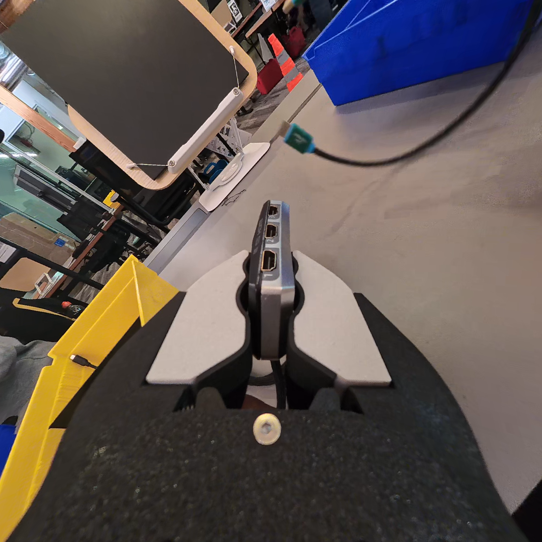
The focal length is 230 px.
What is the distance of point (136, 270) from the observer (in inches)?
13.03

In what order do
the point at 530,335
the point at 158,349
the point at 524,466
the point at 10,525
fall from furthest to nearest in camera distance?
the point at 10,525
the point at 530,335
the point at 524,466
the point at 158,349

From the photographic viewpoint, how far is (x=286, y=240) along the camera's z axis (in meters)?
0.112

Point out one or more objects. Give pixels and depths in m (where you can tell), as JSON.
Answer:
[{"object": "black cable", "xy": [299, 137]}, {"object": "grey HDMI switch", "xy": [272, 293], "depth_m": 0.084}]

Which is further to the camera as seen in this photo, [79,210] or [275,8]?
[275,8]

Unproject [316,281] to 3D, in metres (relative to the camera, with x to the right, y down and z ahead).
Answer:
(0.020, 0.005, 0.100)

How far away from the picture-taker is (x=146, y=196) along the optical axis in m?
1.672

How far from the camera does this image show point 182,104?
0.446 metres

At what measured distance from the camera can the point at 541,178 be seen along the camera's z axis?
6.68 inches

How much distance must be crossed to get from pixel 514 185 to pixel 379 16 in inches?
10.58

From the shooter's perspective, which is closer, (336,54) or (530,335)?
(530,335)

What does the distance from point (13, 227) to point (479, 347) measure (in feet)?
20.505

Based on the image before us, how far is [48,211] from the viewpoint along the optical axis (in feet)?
14.698

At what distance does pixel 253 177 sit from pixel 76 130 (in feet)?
18.614

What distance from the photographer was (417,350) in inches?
2.77

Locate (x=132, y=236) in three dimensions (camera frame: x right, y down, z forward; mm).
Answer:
(-2131, -533, 3508)

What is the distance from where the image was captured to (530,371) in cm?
12.4

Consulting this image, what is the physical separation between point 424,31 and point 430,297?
318 mm
